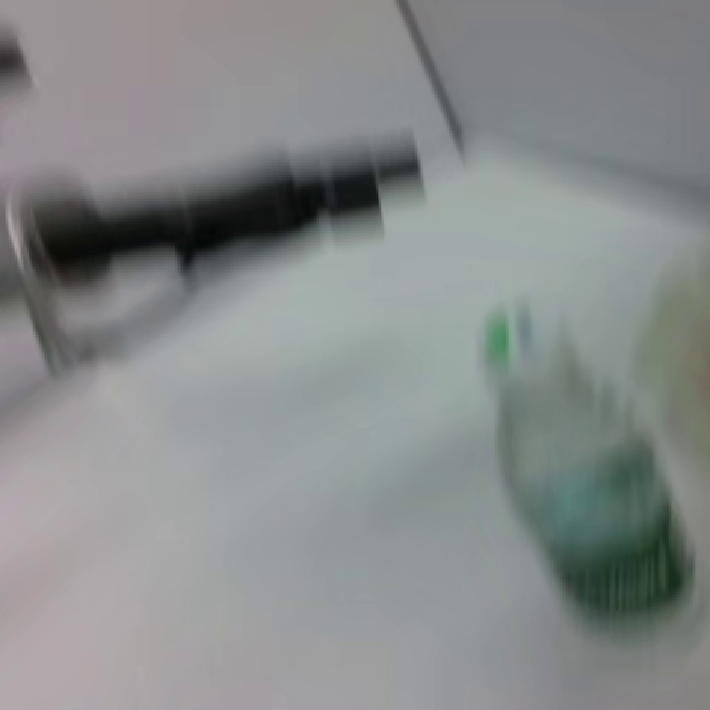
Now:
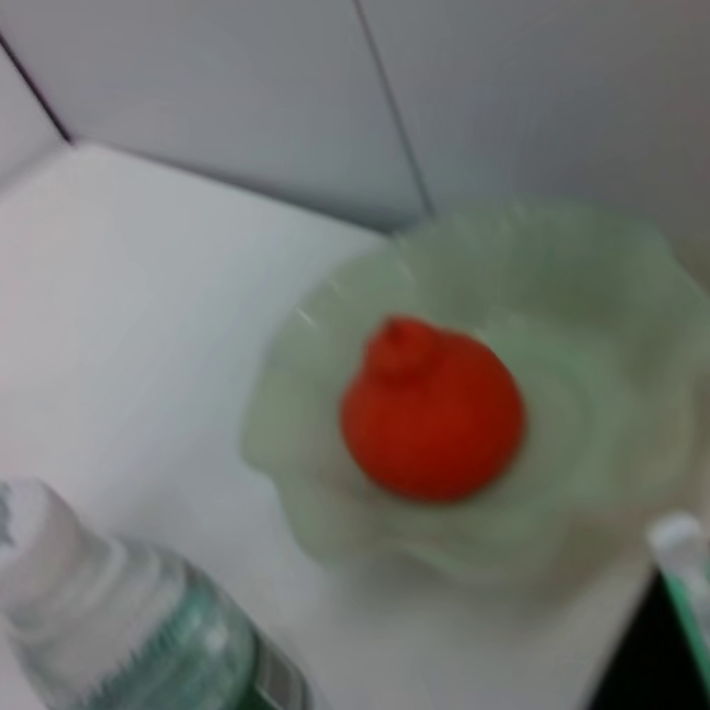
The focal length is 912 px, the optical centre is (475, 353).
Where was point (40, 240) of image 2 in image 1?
[437, 210]
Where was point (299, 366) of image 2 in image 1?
[681, 311]
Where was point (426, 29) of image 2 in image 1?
out of view
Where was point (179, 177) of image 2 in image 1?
[557, 165]
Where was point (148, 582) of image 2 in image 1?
[606, 413]
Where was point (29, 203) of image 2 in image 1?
[428, 181]
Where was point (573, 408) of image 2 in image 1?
out of view
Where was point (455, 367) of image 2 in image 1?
out of view
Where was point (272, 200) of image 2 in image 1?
[642, 187]
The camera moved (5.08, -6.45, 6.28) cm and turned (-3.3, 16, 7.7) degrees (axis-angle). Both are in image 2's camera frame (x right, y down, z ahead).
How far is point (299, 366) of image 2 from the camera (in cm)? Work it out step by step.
In image 1: (681, 311)
Lens distortion: small
Without the rotation = (681, 311) rotated by (3.3, -16, -7.7) degrees = (413, 250)
Shift in y = 250 - 366 = -116 px
Pixels from centre = 250 - 353 = -103 px
Depth = (focal length · move down - pixels from centre · move ahead) / shift = (912 · (-6.45) - (-103) · 6.28) / (-116) = (-5882.4 - (-646.84)) / (-116) = -5235.56 / (-116) = 45.1 cm
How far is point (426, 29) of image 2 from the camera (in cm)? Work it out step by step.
In image 1: out of view, so can't triangulate
Depth ≈ 43.4 cm
